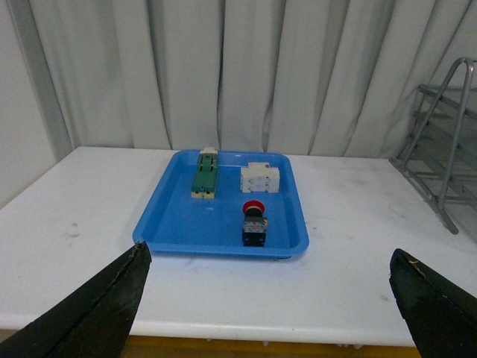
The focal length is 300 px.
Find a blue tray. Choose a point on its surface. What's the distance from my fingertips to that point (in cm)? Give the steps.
Where the fingertips would meet: at (264, 246), depth: about 10.2 cm
Blue tray: at (187, 224), depth: about 51.2 cm
Ahead = object depth - fingertip depth = 51.2 - 10.2 = 41.0 cm
Right of the fingertips: about -9.6 cm
Down from the fingertips: about 5.0 cm
Total distance = sqrt(ahead^2 + right^2 + down^2) = sqrt(41.0^2 + (-9.6)^2 + 5.0^2) = 42.4 cm
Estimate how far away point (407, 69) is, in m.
0.61
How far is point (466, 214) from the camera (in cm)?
56.2
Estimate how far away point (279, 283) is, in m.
0.41
